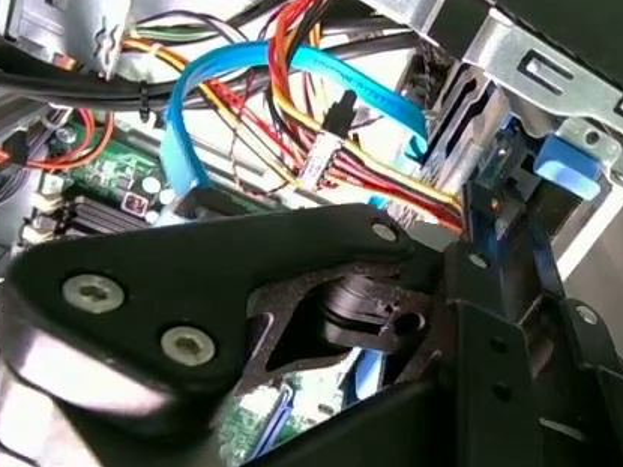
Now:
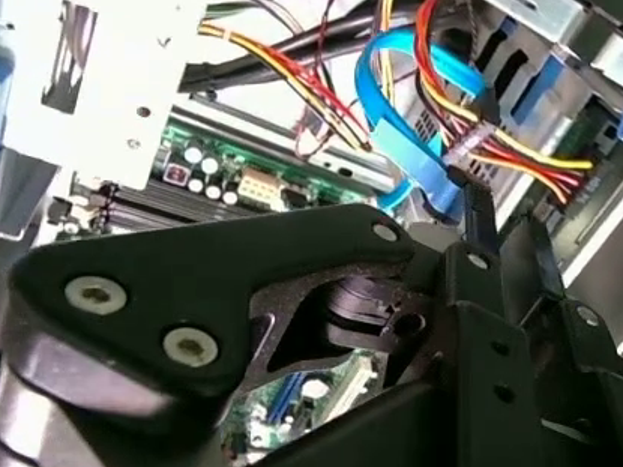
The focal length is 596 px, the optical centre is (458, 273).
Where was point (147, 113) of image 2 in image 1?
out of view
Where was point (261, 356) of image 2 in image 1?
on the gripper
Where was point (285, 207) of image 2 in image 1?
hidden
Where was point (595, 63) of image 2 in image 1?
[471, 58]
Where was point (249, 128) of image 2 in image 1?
[217, 162]
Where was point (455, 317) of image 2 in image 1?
on the gripper
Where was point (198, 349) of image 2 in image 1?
on the gripper
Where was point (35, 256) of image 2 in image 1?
on the gripper
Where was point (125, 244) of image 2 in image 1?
on the gripper
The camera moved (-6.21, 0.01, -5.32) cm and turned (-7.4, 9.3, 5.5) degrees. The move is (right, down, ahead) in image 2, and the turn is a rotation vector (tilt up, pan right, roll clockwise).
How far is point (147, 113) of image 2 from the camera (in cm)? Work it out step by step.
Match in image 1: out of view, so can't triangulate
Depth ≈ 15.5 cm
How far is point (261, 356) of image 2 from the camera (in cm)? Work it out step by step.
Match in image 1: it moves with the camera, so can't triangulate
Depth ≈ 9.3 cm
